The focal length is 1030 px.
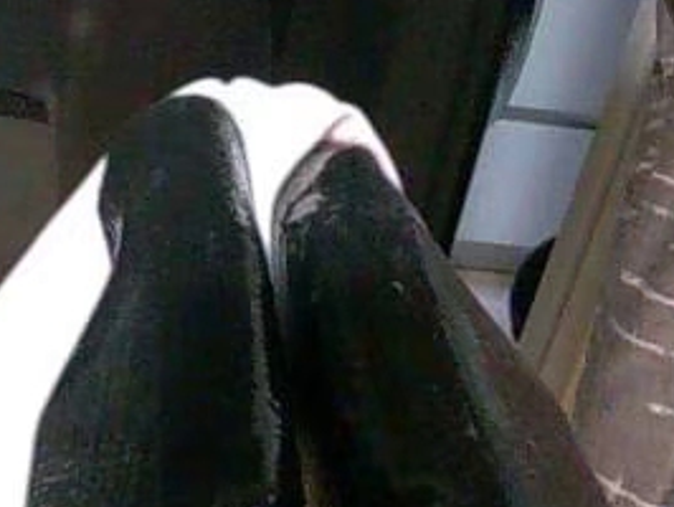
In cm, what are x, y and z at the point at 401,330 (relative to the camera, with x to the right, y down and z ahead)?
(0.4, 0.5, 6.7)

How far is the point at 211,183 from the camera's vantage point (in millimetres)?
78

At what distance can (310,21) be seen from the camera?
58.0cm

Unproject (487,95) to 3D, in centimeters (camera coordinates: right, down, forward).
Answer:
(9.0, -9.7, 63.7)

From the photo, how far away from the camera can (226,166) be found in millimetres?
82

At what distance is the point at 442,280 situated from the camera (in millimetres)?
73

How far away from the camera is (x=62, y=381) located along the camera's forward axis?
0.067m

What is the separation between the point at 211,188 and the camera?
78 millimetres

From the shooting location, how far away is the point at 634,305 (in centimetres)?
57.3

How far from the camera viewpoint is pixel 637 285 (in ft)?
1.873

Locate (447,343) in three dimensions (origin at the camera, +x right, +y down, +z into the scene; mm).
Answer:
(7, 5, 66)

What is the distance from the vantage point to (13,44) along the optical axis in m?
0.562
